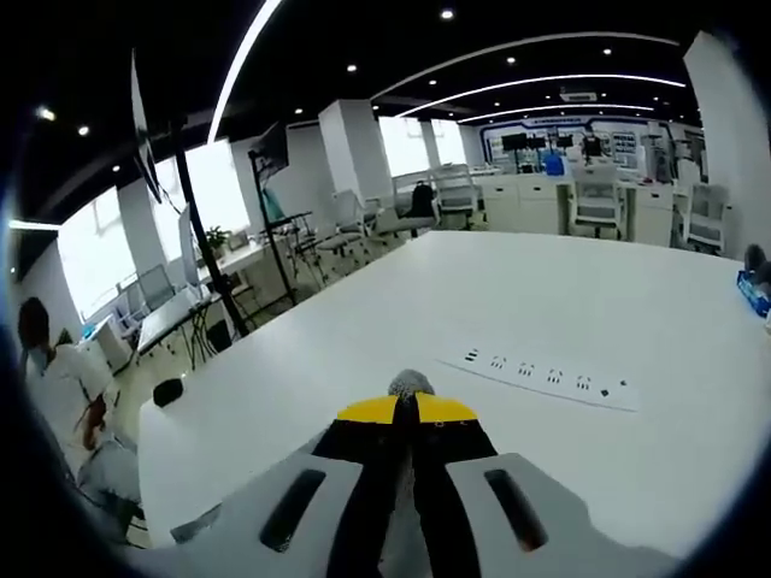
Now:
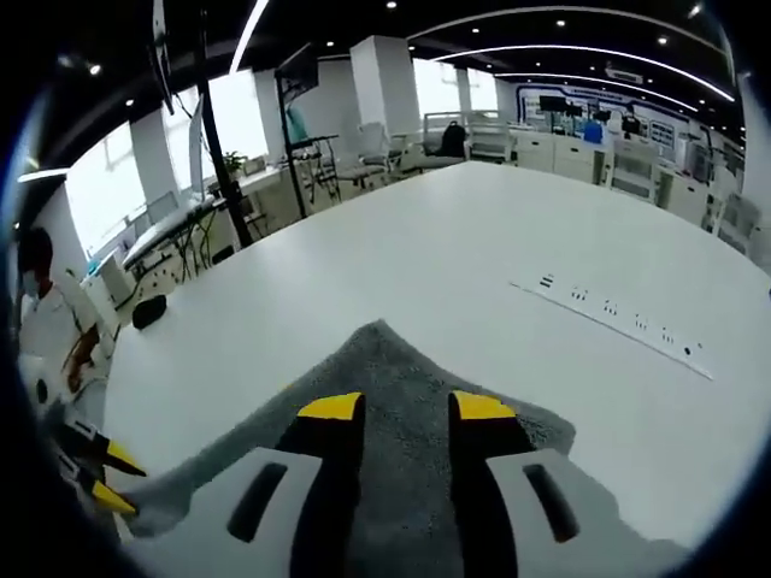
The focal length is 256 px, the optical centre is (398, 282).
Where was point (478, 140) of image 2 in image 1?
[446, 196]
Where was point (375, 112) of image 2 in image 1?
[347, 178]
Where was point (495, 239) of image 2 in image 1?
[436, 322]
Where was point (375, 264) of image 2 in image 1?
[343, 355]
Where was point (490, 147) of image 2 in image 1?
[458, 201]
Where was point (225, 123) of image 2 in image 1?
[207, 198]
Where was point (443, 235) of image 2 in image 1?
[396, 324]
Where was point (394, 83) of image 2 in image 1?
[362, 146]
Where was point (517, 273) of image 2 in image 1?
[448, 353]
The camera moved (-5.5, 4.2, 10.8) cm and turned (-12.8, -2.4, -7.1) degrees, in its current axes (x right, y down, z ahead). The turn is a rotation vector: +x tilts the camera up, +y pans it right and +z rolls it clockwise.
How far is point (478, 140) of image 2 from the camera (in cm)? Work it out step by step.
Same point in image 1: (446, 196)
Lens distortion: too large to triangulate
Estimated depth ≈ 230.4 cm
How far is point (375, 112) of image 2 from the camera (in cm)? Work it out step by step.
Same point in image 1: (347, 178)
Lens distortion: too large to triangulate
Estimated depth ≈ 353.5 cm
